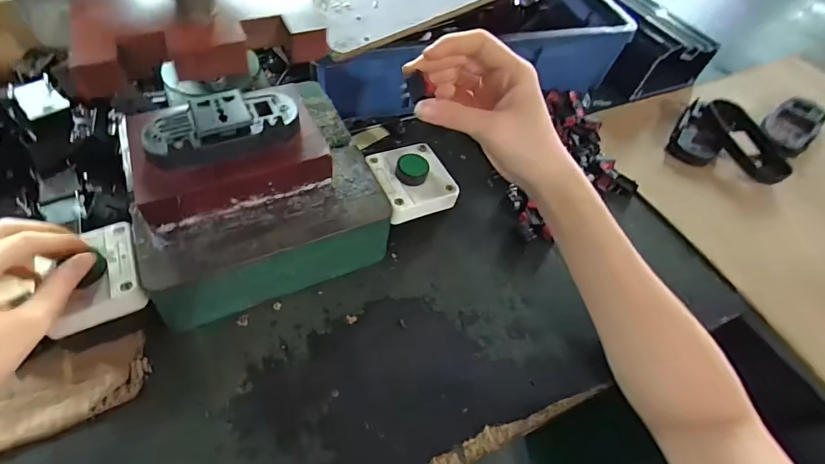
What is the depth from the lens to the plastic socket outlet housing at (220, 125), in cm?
32.9
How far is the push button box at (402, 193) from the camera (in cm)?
38.9
